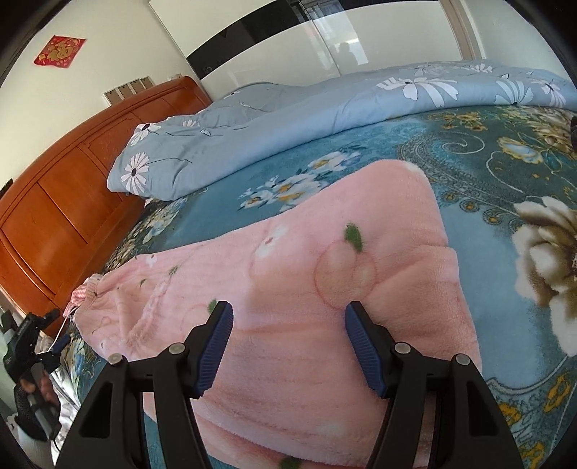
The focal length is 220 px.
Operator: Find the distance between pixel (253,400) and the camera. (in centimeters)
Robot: 10 centimeters.
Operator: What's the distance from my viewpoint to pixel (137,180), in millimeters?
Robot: 637 millimeters.
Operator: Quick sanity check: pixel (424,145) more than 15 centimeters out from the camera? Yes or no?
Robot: Yes.
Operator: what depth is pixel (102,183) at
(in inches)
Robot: 27 inches.
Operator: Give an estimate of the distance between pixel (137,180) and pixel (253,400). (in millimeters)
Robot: 811 millimeters.
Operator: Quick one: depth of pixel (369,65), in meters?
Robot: 1.07 meters.
